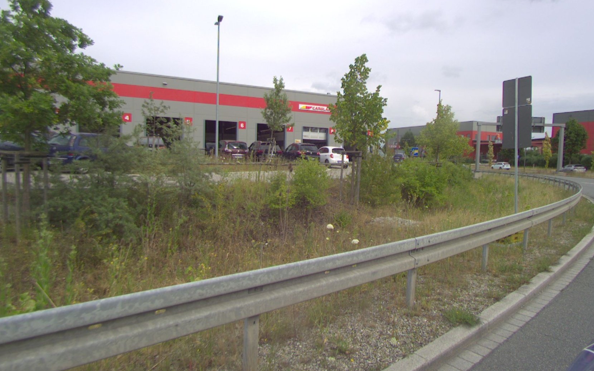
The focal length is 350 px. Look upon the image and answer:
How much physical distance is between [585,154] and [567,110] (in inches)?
562

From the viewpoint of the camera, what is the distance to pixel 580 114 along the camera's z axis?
235 ft

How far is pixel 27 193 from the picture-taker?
25.8ft

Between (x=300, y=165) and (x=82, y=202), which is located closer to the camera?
(x=82, y=202)

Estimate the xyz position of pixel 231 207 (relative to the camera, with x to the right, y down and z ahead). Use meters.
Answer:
(-1.77, 0.57, 9.65)

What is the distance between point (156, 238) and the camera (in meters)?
8.97

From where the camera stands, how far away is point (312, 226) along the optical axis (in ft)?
35.1

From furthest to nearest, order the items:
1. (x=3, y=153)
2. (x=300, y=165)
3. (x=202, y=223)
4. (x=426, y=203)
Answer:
(x=426, y=203) > (x=300, y=165) > (x=202, y=223) > (x=3, y=153)

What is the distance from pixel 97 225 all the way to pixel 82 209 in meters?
0.48

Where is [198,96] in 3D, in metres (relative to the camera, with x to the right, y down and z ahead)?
(-9.03, -7.89, 32.70)

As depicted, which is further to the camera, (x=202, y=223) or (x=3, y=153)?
(x=202, y=223)

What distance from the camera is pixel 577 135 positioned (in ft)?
204

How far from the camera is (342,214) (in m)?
11.6

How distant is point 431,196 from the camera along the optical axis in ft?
58.6

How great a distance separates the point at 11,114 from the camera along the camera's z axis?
6341 mm

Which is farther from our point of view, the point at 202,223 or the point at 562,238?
the point at 202,223

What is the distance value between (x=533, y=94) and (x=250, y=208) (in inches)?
311

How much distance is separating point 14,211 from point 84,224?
1.29 metres

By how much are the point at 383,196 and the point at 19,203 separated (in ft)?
35.5

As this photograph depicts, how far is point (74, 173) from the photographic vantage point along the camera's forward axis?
8.84 metres

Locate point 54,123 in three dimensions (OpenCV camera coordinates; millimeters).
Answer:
(-5265, -1299, 7869)

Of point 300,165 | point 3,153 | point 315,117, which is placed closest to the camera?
point 3,153

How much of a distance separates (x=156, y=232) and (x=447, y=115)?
16.7 metres
